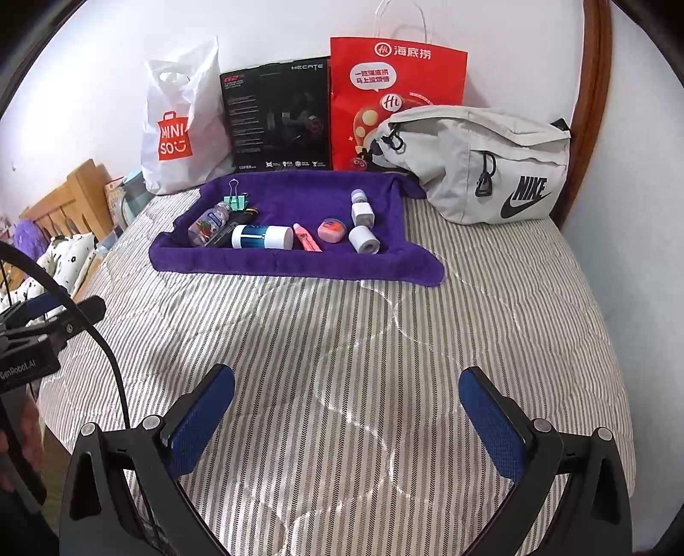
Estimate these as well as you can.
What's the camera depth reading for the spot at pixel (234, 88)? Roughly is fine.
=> 35 centimetres
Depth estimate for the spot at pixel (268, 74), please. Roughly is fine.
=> 33 centimetres
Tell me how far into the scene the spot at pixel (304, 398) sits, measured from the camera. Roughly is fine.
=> 22 centimetres
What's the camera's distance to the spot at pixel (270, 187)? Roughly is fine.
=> 42 centimetres
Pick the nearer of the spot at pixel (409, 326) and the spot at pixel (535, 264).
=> The spot at pixel (409, 326)
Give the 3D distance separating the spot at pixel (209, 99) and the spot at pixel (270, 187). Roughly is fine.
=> 23 centimetres
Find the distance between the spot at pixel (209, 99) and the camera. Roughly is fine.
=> 34 centimetres
